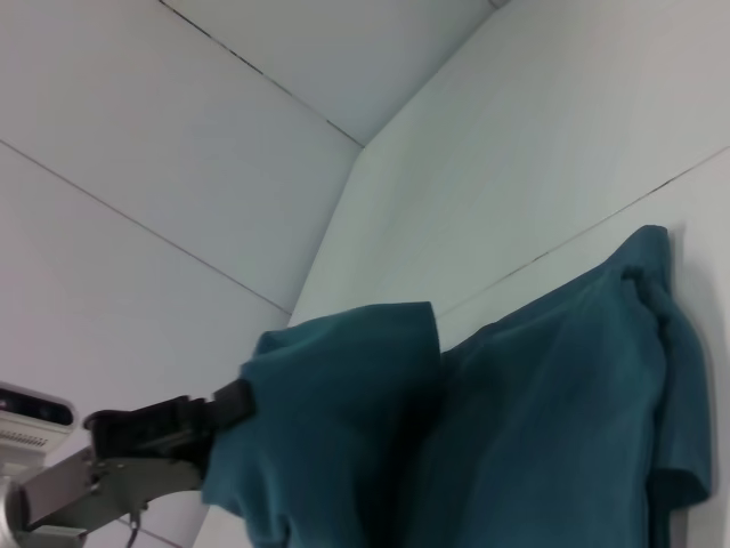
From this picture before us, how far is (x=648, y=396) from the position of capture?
35.5 cm

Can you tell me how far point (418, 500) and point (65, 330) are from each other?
0.642 metres

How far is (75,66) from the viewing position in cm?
102.7

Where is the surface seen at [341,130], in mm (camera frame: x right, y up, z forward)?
(-54, 264, 1246)

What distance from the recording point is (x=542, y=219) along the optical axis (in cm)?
55.2

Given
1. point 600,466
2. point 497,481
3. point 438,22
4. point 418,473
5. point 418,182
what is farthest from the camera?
point 438,22

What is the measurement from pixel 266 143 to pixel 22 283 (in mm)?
445

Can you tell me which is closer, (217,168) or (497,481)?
(497,481)

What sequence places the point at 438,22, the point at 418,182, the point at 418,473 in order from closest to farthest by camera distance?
the point at 418,473 < the point at 418,182 < the point at 438,22

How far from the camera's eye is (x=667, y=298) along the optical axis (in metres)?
0.379

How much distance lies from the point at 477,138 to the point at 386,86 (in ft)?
1.324

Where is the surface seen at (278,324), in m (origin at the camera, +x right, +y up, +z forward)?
(-0.148, -0.076, 1.100)

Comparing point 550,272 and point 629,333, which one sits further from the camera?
point 550,272

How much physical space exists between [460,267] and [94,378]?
1.811ft

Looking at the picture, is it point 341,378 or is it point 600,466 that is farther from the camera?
point 341,378

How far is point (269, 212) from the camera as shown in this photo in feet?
3.761

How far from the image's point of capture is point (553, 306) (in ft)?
1.544

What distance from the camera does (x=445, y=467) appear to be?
461 mm

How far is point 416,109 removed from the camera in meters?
1.107

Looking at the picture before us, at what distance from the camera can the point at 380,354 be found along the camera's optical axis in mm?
453

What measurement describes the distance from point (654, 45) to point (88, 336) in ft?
2.513

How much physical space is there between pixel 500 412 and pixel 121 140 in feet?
2.646

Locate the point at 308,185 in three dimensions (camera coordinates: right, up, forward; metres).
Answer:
(-0.109, 0.159, 1.196)
